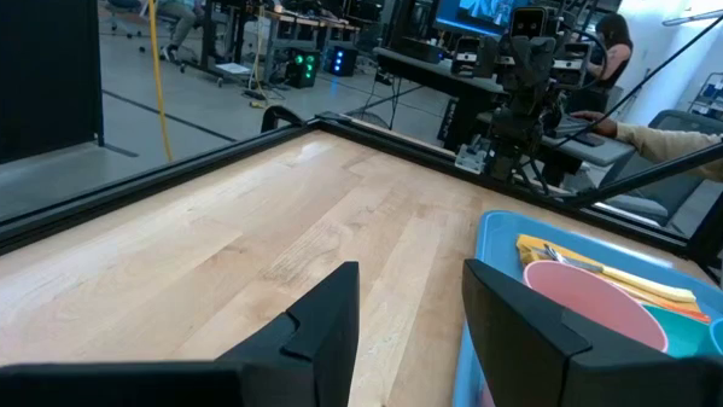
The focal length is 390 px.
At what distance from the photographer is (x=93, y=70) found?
2264 mm

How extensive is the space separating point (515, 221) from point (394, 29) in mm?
955

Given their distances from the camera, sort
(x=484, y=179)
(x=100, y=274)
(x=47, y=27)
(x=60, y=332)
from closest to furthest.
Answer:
(x=60, y=332)
(x=100, y=274)
(x=484, y=179)
(x=47, y=27)

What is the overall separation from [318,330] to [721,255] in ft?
2.702

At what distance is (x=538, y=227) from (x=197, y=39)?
445.1 centimetres

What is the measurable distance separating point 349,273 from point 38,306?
281mm

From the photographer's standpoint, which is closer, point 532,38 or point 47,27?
point 532,38

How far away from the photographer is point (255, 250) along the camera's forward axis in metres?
0.384

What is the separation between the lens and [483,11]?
1.274 m

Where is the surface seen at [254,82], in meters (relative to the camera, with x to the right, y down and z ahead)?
(-1.027, -1.156, 3.767)

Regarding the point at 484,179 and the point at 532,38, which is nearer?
the point at 532,38

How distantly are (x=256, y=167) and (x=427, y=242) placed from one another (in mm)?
259

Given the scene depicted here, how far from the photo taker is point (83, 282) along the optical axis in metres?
0.297

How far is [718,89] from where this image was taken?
3.554 meters

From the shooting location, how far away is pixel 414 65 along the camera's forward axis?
4.216 ft

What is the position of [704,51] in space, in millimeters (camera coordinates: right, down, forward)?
(3267, -1449, 3605)

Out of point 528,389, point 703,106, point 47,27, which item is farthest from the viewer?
point 703,106

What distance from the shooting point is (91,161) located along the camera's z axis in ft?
6.963

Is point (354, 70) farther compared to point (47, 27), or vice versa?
point (354, 70)

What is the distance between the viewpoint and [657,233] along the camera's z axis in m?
0.691

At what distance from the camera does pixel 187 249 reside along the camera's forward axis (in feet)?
1.177

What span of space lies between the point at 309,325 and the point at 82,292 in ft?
0.968

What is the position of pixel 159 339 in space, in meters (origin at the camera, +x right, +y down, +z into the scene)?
(-0.137, 0.093, 0.268)
